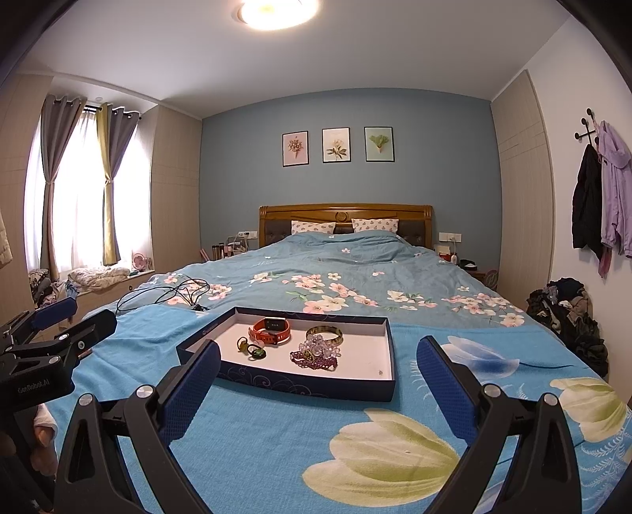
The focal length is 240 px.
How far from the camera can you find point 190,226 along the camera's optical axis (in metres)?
2.712

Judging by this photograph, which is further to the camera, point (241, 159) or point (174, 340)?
point (241, 159)

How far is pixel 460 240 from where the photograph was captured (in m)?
2.213

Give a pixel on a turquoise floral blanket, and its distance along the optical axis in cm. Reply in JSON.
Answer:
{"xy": [277, 435], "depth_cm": 20.0}

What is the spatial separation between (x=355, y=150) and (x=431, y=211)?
100.9 cm

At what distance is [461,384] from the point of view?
67 mm

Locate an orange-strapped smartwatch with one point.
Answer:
(271, 330)

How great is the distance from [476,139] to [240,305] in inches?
109.27

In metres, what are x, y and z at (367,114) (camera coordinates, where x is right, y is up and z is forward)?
(0.535, 1.705, 2.155)

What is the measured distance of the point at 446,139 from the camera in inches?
79.21

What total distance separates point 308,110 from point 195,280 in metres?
2.238

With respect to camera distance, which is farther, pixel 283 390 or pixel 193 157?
pixel 193 157

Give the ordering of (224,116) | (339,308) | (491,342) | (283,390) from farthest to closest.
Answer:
(224,116) > (339,308) > (491,342) > (283,390)

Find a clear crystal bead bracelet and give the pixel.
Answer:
[318,346]

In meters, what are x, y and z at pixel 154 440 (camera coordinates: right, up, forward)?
(-0.042, -0.043, 0.041)

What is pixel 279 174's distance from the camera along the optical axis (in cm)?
252.0

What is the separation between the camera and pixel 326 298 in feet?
2.496

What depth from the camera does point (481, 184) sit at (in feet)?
6.631

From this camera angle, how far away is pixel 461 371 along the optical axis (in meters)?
0.075

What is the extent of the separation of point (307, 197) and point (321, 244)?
727 mm
